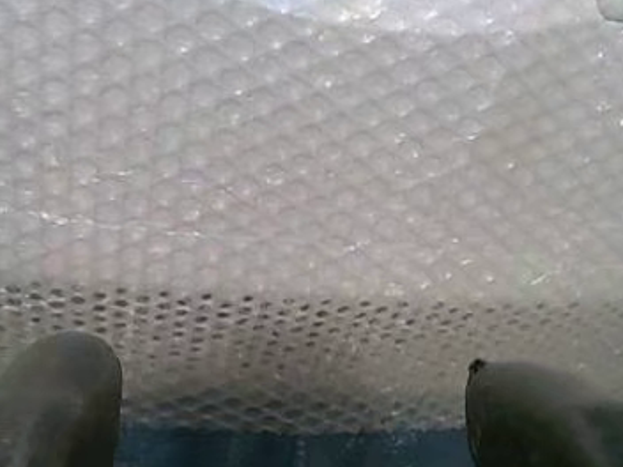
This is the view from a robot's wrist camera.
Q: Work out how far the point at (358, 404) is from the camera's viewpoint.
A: It's about 28.5 cm away.
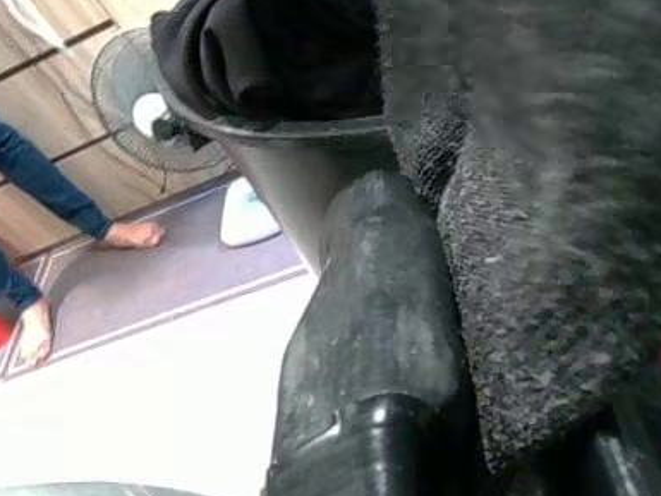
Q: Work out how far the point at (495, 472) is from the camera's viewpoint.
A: It's about 6.1 cm away.
